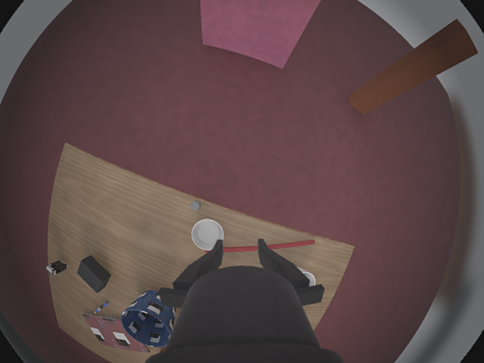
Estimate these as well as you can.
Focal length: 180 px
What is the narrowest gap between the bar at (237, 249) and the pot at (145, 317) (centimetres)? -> 16.2 centimetres
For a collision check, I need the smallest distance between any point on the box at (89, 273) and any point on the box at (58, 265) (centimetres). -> 9.5 centimetres
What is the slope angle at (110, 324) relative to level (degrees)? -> 0 deg
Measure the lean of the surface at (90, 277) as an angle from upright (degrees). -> 89 deg
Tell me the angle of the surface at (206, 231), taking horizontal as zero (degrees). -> 0 deg
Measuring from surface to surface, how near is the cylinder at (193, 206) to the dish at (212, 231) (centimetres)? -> 2.2 centimetres
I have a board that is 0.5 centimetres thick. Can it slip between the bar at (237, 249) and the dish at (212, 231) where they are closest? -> Yes
